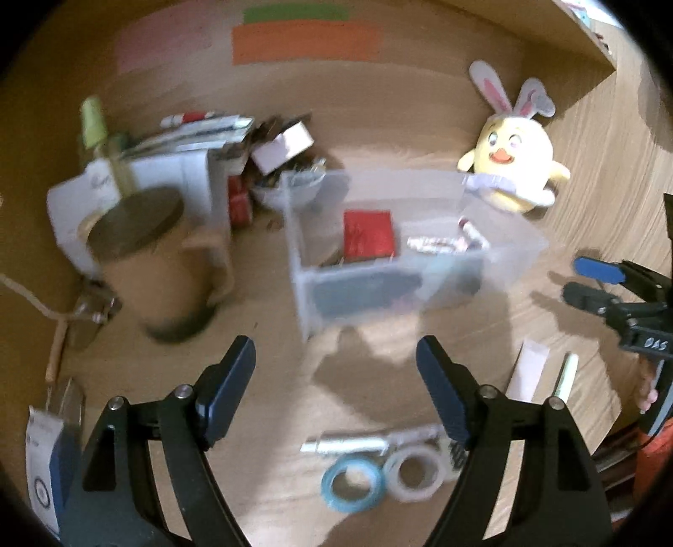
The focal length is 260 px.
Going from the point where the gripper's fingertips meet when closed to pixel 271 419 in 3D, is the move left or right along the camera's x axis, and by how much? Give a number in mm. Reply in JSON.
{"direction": "left", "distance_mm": 46}

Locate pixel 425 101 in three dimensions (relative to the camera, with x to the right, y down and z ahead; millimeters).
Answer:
(148, -281, 341)

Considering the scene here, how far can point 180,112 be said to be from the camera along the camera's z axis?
0.262 metres

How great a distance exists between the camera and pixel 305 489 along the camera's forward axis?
0.124 meters

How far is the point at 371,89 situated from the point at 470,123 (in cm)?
20.8

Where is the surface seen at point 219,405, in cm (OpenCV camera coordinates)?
(-3.7, 4.2, 6.8)

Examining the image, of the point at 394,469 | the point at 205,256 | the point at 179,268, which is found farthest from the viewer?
the point at 205,256

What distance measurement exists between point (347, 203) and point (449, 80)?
29.8cm

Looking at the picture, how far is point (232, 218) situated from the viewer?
294 millimetres

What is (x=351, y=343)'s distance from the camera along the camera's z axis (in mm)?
211

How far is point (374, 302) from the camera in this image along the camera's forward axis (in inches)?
7.86

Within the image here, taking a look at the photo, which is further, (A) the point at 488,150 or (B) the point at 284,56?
(A) the point at 488,150

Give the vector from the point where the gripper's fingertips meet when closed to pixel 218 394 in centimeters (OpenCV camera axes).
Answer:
(-3.7, 0.4, -6.2)

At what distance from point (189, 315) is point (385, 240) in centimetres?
20.5

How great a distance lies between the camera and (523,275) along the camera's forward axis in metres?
0.272

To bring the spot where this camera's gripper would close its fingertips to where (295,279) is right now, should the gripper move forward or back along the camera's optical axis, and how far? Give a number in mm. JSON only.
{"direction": "forward", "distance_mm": 26}

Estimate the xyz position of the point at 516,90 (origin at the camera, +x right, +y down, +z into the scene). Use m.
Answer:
(0.351, -0.352, 0.312)

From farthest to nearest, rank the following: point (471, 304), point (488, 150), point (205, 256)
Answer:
point (488, 150) > point (471, 304) > point (205, 256)

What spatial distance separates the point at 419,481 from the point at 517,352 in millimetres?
152

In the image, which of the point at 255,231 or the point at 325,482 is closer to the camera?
the point at 325,482

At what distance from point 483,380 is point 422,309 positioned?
0.292ft

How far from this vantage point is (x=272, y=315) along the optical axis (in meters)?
0.228

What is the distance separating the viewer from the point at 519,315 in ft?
0.747

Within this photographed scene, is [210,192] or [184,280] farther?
[210,192]

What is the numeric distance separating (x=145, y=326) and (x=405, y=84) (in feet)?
1.503

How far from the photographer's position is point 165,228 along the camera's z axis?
0.461ft

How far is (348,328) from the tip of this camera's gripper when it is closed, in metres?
0.092
